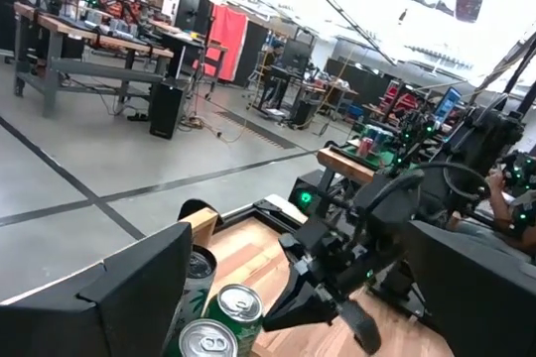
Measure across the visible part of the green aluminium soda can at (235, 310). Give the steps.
True span ~ 6.0 cm
Opposite edges: (219, 292), (257, 335)
Span in the image = sqrt((257 - 219)**2 + (335 - 292)**2) = 57 px
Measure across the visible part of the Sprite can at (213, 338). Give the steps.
True span ~ 5.2 cm
Opposite edges: (179, 338), (234, 338)
Span in the image = 234 - 179 = 55 px
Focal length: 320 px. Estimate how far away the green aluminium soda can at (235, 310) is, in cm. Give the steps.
Distance from the camera = focal length * true span / span in the image = 320 * 6.0 / 57 = 33.7 cm
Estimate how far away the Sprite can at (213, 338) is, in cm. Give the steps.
Distance from the camera = focal length * true span / span in the image = 320 * 5.2 / 55 = 30.3 cm
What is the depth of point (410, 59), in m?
4.716
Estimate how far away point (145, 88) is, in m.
3.972
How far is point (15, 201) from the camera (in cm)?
179.6
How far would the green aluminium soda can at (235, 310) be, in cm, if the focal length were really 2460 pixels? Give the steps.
Distance from the camera = focal length * true span / span in the image = 2460 * 6.0 / 57 = 258.9 cm
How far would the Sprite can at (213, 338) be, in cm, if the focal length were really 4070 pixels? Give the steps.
Distance from the camera = focal length * true span / span in the image = 4070 * 5.2 / 55 = 384.8 cm
